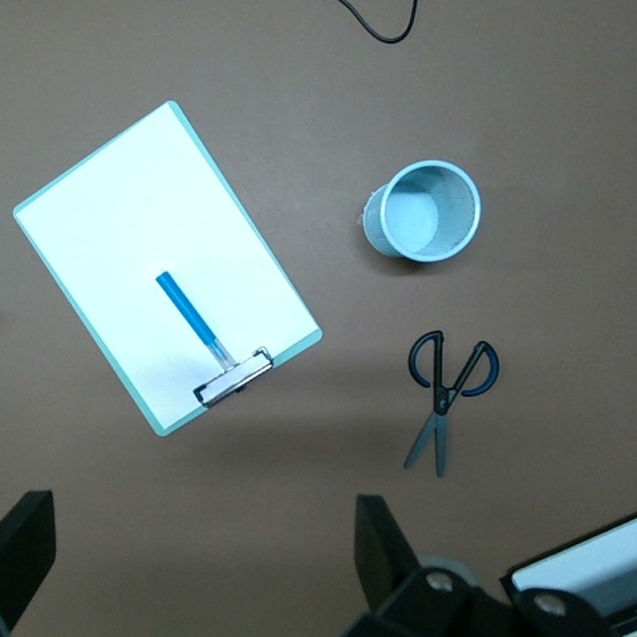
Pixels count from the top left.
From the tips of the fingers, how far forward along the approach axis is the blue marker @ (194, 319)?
40.4 centimeters.
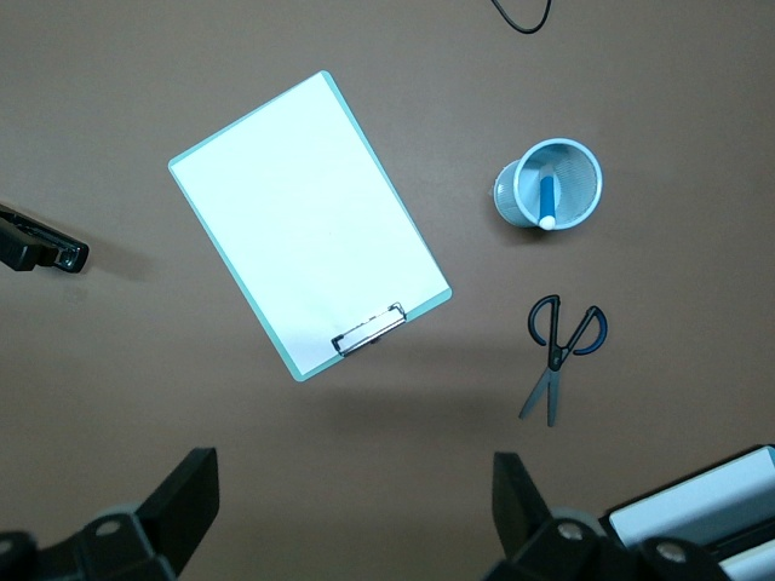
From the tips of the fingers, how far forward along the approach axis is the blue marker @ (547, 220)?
29.7 centimeters.
